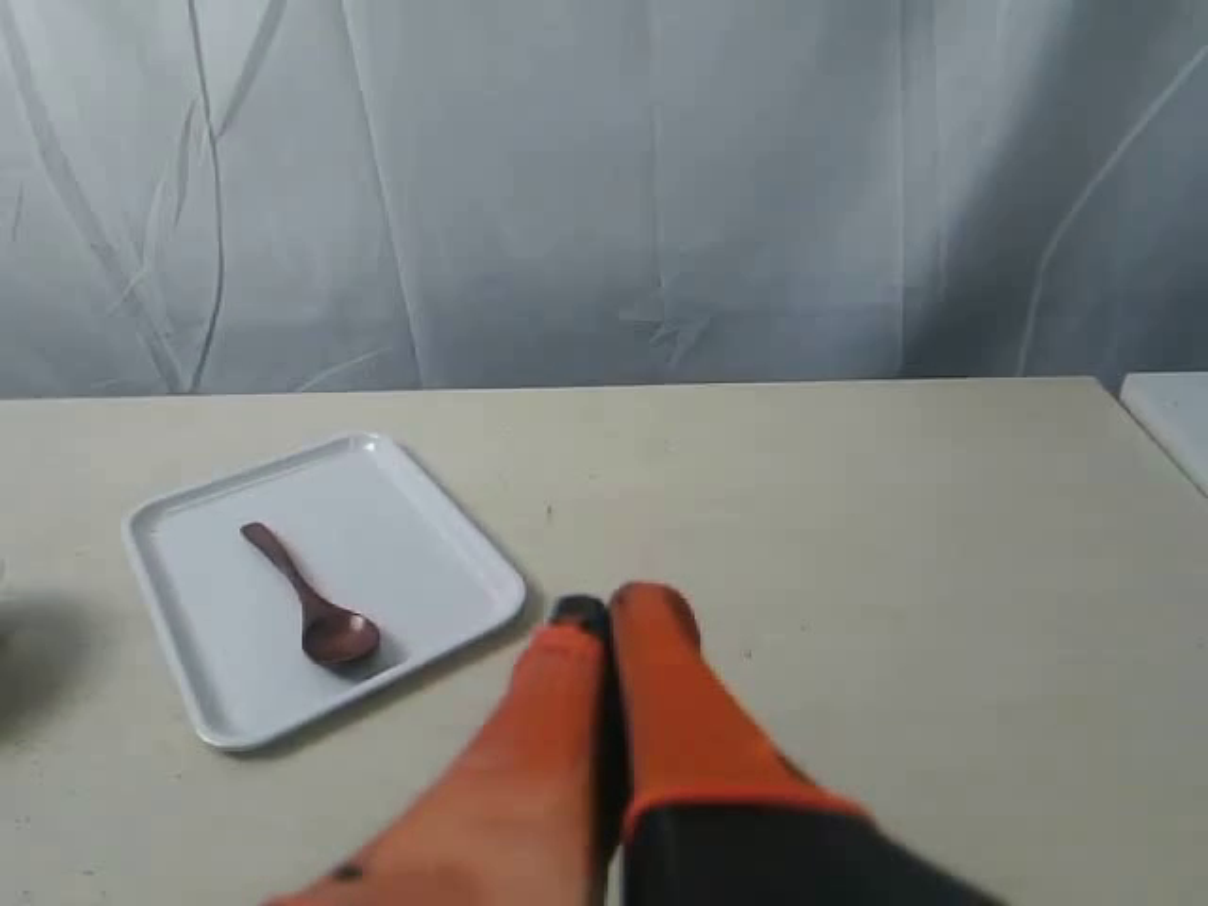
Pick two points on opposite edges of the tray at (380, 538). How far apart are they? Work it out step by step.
True size ≈ 19.7 cm
Edges: (161, 644), (454, 504)
Size in pixels = √((454 - 161)² + (644 - 504)²) = 325 px
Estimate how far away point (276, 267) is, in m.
0.878
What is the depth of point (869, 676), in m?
0.515
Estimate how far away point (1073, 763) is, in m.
0.463
